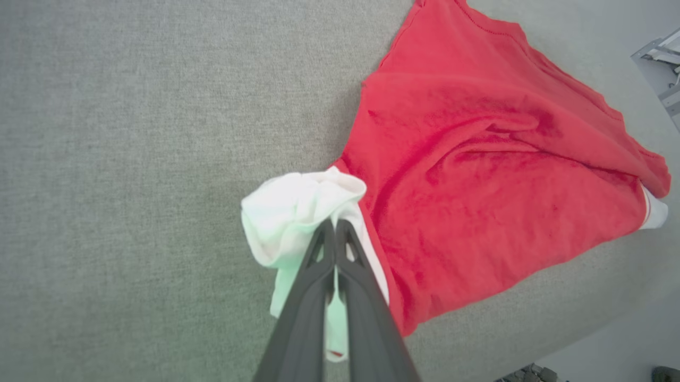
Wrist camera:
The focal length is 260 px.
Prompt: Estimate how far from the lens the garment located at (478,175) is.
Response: 19.7cm

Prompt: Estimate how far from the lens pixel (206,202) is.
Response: 14.6cm

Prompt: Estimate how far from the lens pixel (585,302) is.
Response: 21.4cm

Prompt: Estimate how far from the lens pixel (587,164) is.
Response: 22.4cm

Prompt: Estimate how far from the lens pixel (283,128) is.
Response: 16.8cm

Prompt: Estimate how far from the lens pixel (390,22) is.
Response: 22.3cm

